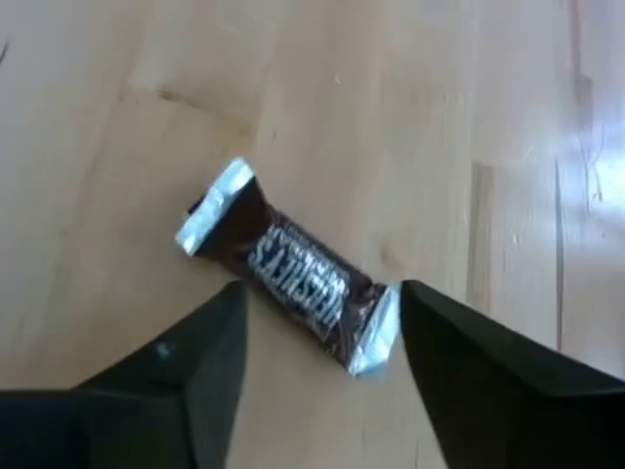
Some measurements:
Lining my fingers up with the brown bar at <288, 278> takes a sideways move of 1.2 centimetres left.
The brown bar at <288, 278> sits 12.6 centimetres from the camera.
